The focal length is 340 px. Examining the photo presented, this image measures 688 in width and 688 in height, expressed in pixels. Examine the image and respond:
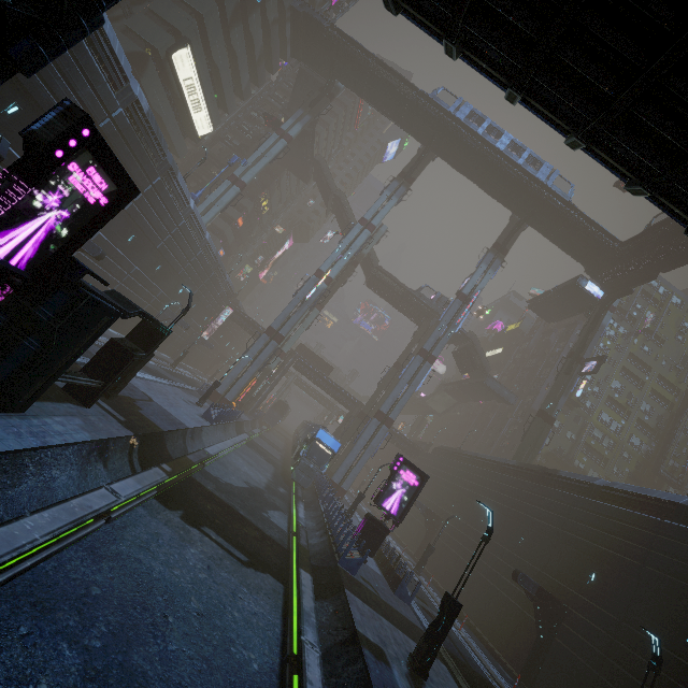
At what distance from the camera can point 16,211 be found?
21.0 ft

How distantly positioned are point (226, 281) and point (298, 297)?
50.7ft

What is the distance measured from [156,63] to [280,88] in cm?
3116

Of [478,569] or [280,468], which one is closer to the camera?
[478,569]

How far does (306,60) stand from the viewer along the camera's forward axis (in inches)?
1796

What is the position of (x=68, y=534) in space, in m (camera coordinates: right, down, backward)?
(-6.07, 4.20, -7.58)

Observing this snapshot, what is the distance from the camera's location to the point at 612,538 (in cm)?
2134

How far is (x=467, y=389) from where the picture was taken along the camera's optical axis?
6259cm

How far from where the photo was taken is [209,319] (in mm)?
52562

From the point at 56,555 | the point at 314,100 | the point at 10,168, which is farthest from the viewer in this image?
the point at 314,100

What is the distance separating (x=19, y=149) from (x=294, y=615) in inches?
964

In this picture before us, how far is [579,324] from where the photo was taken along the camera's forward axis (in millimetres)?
61000

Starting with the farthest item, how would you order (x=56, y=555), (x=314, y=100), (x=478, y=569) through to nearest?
1. (x=314, y=100)
2. (x=478, y=569)
3. (x=56, y=555)

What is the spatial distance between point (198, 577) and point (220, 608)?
3.61 feet

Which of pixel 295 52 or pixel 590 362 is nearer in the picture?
pixel 590 362

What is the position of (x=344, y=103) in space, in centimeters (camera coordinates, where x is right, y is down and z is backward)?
(11, -4745, -6794)

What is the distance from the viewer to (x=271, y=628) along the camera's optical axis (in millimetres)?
10031

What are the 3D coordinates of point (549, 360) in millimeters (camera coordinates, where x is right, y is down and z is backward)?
(36636, 2965, -61219)

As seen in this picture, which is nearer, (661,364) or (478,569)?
(478,569)

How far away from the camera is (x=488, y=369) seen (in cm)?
5450

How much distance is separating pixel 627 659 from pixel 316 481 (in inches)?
946

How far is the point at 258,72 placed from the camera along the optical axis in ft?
146

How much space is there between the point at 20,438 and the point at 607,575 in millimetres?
28614
